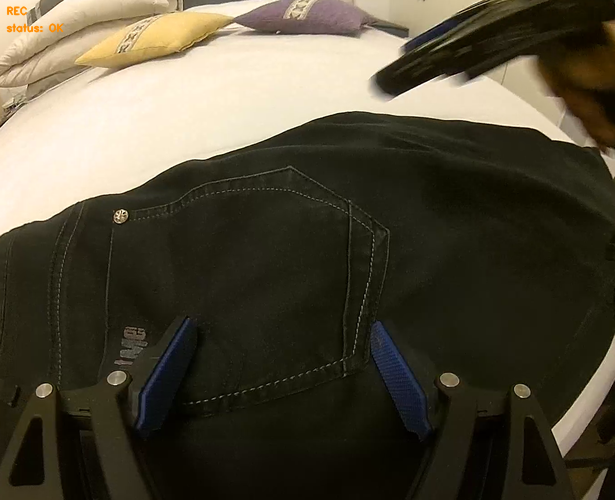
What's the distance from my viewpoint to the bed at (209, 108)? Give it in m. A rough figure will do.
0.35 metres.
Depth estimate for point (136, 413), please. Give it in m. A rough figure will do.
0.06 metres.
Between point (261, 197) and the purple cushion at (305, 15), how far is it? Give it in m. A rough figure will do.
0.91 metres.
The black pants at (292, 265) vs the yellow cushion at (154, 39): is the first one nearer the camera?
Yes.
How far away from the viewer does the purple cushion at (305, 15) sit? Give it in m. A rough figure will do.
0.69 metres.
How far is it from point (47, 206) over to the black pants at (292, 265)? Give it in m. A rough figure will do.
0.32 metres.
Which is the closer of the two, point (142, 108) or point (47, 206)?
Point (47, 206).
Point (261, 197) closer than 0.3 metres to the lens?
Yes.
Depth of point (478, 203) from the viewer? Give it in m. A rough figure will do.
0.16 metres.
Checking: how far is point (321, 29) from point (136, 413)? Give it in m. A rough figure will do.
1.00 metres.
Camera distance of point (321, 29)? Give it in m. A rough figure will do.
0.70 metres.
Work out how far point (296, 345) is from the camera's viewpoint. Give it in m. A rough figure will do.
0.11 metres.
